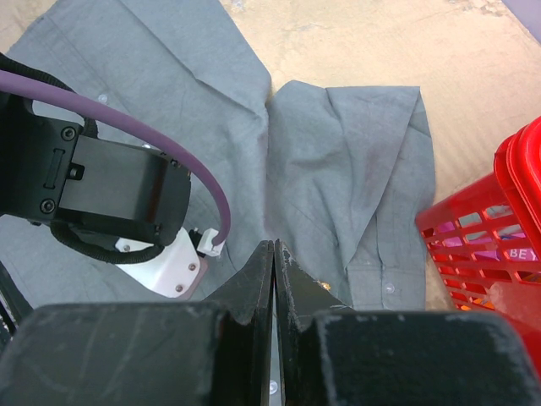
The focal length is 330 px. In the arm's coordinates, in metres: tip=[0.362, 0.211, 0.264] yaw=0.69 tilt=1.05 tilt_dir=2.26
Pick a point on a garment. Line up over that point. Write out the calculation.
Garment: at (324, 171)
Spot straight below the gripper: (276, 260)
Gap right in the image ≈ 0.055 m
Gap up in the image ≈ 0.103 m
Image right, in the arm's axes = (cos(yaw), sin(yaw)) = (cos(0.69), sin(0.69)) = (0.771, 0.637)
Image up, in the arm's axes = (-sin(yaw), cos(yaw)) = (-0.637, 0.771)
Move = gap right * image right + gap up * image up = 0.055 * (0.771, 0.637) + 0.103 * (-0.637, 0.771) = (-0.023, 0.114) m
New position = tip + move = (0.362, 0.211) + (-0.023, 0.114) = (0.339, 0.325) m
Distance to move = sqrt((-0.023)^2 + 0.114^2) = 0.116 m
Lined up before the move (within 0.02 m)? 0.116 >= 0.02, so no
